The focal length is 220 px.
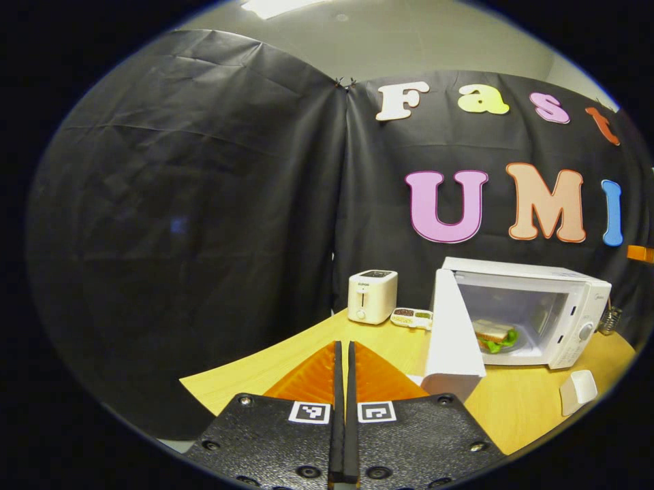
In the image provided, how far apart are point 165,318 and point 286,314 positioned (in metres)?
0.419

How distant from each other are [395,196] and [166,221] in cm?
77.0

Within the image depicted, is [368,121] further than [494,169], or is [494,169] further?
[368,121]

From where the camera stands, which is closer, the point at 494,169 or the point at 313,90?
the point at 494,169

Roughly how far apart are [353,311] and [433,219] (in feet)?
1.480

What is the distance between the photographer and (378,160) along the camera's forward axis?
33.39 inches

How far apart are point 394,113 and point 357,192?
48.2cm

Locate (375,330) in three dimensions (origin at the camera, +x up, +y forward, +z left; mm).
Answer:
(-283, 577, -138)

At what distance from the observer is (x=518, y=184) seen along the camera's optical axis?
1.590 ft

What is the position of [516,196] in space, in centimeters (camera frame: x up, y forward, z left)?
(18.9, 49.8, -61.5)

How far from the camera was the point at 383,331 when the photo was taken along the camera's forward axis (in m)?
0.568

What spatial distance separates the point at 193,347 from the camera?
1.483 feet

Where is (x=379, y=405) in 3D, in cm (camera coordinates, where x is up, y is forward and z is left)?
(-7.3, 6.3, -1.9)

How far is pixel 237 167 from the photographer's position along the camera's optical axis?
56.1 cm

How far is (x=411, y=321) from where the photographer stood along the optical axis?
60.9 centimetres

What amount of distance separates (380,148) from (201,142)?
710mm

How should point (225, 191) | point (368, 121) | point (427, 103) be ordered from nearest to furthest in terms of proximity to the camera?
point (225, 191) → point (427, 103) → point (368, 121)

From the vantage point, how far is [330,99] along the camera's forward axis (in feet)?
2.884

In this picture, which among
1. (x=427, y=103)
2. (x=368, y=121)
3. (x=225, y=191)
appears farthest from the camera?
(x=368, y=121)

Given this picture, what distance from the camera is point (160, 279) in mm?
406

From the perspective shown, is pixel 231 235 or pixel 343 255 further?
pixel 343 255

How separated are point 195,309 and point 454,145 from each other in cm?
104.0

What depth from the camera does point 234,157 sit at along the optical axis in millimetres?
550
